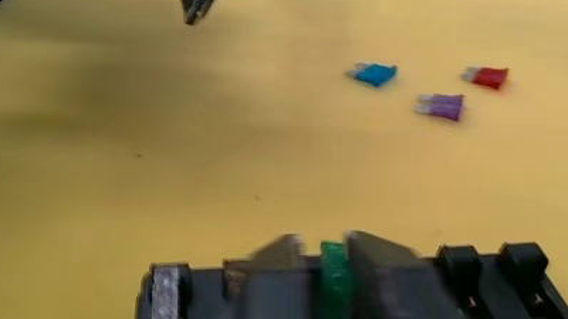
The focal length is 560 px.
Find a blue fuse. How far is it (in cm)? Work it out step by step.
Position in the image: (377, 74)
Opposite edges: (350, 75), (395, 75)
Apparent size = 395 - 350 = 45 px
Physical size ≈ 2.0 cm
Distance = focal length × physical size / apparent size = 560 × 2.0 / 45 = 24.9 cm
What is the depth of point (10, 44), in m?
0.26
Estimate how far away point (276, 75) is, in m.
0.24
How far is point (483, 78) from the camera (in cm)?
24.7
